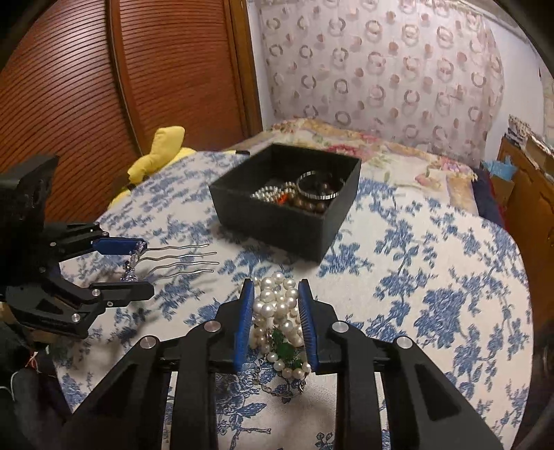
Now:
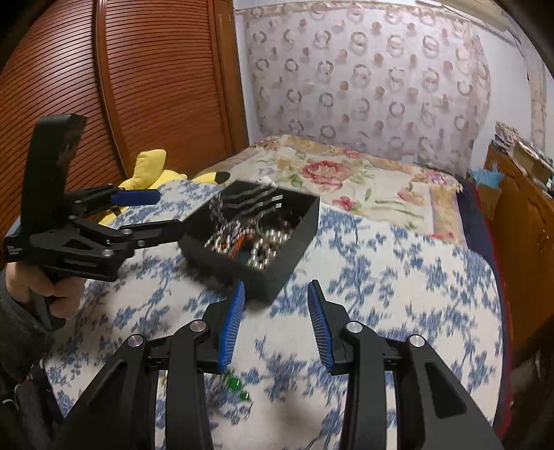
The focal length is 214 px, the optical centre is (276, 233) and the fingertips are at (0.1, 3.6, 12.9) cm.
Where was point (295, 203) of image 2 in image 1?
[335, 165]
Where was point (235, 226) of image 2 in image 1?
[274, 187]
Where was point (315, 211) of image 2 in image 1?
[357, 174]
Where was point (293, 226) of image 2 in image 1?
[335, 188]
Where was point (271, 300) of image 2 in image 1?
[320, 259]
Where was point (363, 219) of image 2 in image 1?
[398, 188]
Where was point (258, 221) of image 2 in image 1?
[297, 182]
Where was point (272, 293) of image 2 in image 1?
[323, 250]
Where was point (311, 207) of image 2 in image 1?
[354, 169]
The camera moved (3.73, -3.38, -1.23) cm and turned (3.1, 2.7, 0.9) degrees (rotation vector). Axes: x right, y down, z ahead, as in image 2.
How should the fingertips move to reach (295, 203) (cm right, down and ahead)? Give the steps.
Match in image 1: (335, 165)
Lens distortion: too large to triangulate
Depth by eye: about 27.2 cm
Right of the camera = (x - centre x) * depth / focal length = (295 - 276) * 27.2 / 214 = 2.4 cm
Down from the camera = (y - centre y) * depth / focal length = (203 - 233) * 27.2 / 214 = -3.8 cm
From the fingertips = (right, down, depth) - fingertips = (2.4, -3.8, 27.2) - (0.1, 3.6, 12.9) = (2.3, -7.4, 14.3) cm
Would the fingertips close on that exact spot? no
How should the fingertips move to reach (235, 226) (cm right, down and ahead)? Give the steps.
Match in image 1: (274, 187)
Lens distortion: small
Corrected for the turn = (274, 187) rotated by (-3.1, -2.7, -0.9) degrees = (263, 199)
Parallax in x = 263 - 235 = 28 px
Pixels from centre = 263 - 276 = -13 px
Depth = (focal length * move right - pixels from centre * move ahead) / parallax = (214 * 3.73 - (-13) * (-1.23)) / 28 = (798.22 - 15.99) / 28 = 782.23 / 28 = 27.9 cm
Right of the camera = (x - centre x) * depth / focal length = (235 - 276) * 27.9 / 214 = -5.3 cm
Down from the camera = (y - centre y) * depth / focal length = (226 - 233) * 27.9 / 214 = -0.9 cm
From the fingertips = (right, down, depth) - fingertips = (-5.3, -0.9, 27.9) - (0.1, 3.6, 12.9) = (-5.4, -4.5, 15.0) cm
Would the fingertips close on that exact spot? no
